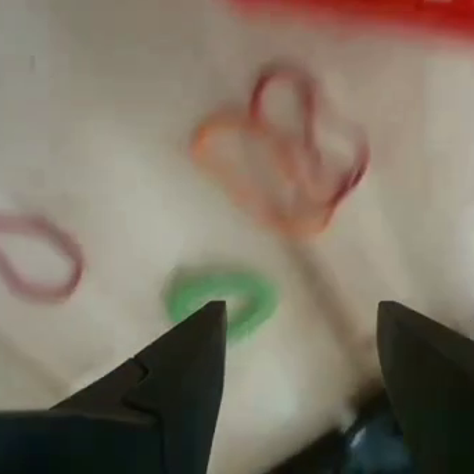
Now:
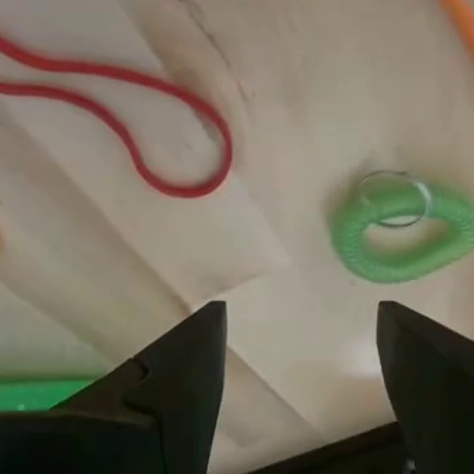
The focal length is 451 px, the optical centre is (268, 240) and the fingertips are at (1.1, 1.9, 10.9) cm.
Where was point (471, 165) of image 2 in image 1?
[256, 256]
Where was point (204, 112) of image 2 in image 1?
[55, 239]
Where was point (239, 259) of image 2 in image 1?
[101, 344]
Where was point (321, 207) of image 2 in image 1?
[160, 296]
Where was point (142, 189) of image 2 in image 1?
[16, 297]
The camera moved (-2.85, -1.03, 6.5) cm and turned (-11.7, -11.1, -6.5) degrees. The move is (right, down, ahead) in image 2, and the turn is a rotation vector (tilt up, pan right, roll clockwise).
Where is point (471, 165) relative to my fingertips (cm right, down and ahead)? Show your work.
Match in image 1: (256, 256)
Lens distortion: small
Without the rotation = (256, 256) rotated by (11.7, 11.1, 6.5) degrees = (348, 166)
Shift in x = 348 - 471 = -123 px
Pixels from centre = 348 - 268 = 80 px
Depth = (focal length * move right - pixels from centre * move ahead) / shift = (451 * (-2.85) - 80 * 6.5) / (-123) = (-1285.35 - 520) / (-123) = -1805.35 / (-123) = 14.7 cm
Right of the camera = (x - centre x) * depth / focal length = (471 - 268) * 14.7 / 451 = 6.6 cm
Down from the camera = (y - centre y) * depth / focal length = (165 - 240) * 14.7 / 451 = -2.4 cm
Offset = (right, down, depth) - fingertips = (6.6, -2.4, 14.7) - (1.1, 1.9, 10.9) = (5.5, -4.3, 3.8) cm
If I closed now, would that point be between the fingertips? no
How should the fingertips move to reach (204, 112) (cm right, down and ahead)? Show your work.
Match in image 1: (55, 239)
Lens distortion: small
Without the rotation = (55, 239) rotated by (11.7, 11.1, 6.5) degrees = (157, 130)
Shift in x = 157 - 204 = -47 px
Pixels from centre = 157 - 268 = -111 px
Depth = (focal length * move right - pixels from centre * move ahead) / shift = (451 * (-2.85) - (-111) * 6.5) / (-47) = (-1285.35 - (-721.5)) / (-47) = -563.85 / (-47) = 12.0 cm
Right of the camera = (x - centre x) * depth / focal length = (204 - 268) * 12.0 / 451 = -1.7 cm
Down from the camera = (y - centre y) * depth / focal length = (112 - 240) * 12.0 / 451 = -3.4 cm
Offset = (right, down, depth) - fingertips = (-1.7, -3.4, 12.0) - (1.1, 1.9, 10.9) = (-2.8, -5.3, 1.1) cm
If I closed now, would that point be between the fingertips? no
